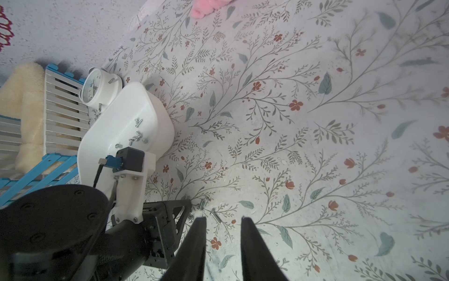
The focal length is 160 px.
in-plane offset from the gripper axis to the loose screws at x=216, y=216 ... 12 millimeters to the left, 146 millimeters down
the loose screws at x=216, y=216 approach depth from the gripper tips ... 122 millimeters
